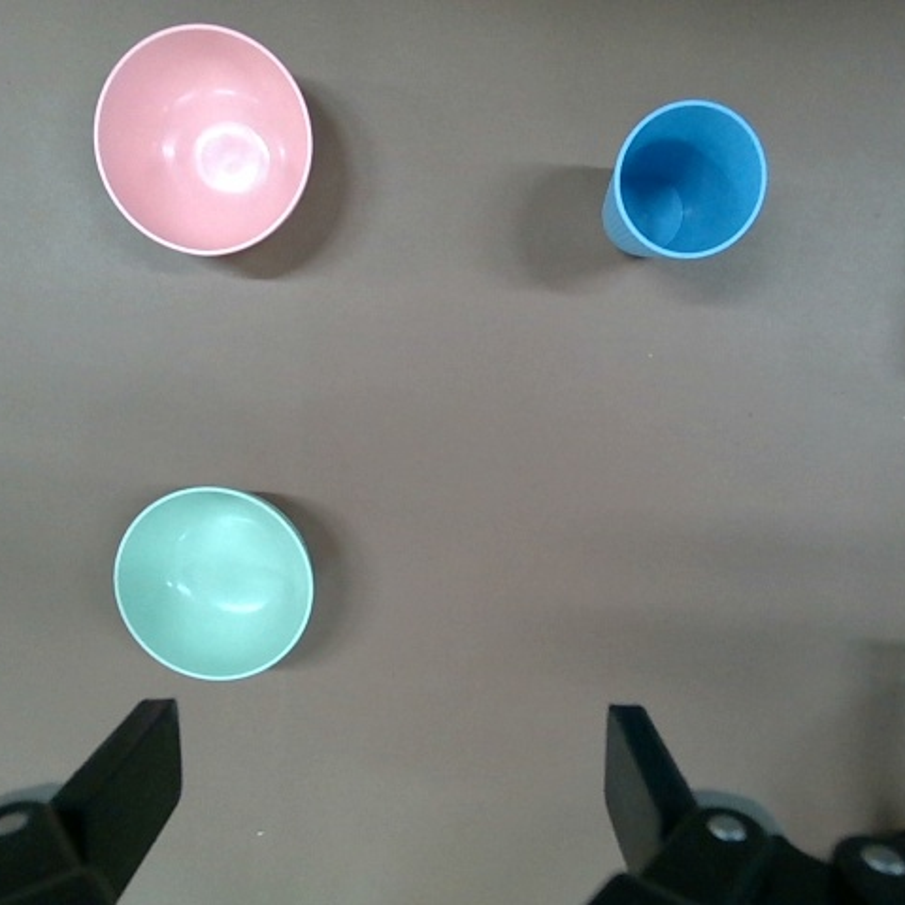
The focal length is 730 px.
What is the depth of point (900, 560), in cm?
53.1
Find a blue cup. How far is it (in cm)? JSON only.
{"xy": [689, 183], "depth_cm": 47.1}
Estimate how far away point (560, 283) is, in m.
0.507
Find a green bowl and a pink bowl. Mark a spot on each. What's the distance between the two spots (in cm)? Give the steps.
Green bowl: pixel (213, 570), depth ≈ 53.5 cm
Pink bowl: pixel (202, 117), depth ≈ 47.9 cm
Difference in the image plane ≈ 30.8 cm
Depth difference = 53.5 - 47.9 = 5.6 cm
Straight-line distance = √(difference in the image plane² + depth difference²) = √(30.8² + 5.6²) = 31.3 cm
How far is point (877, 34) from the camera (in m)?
0.479
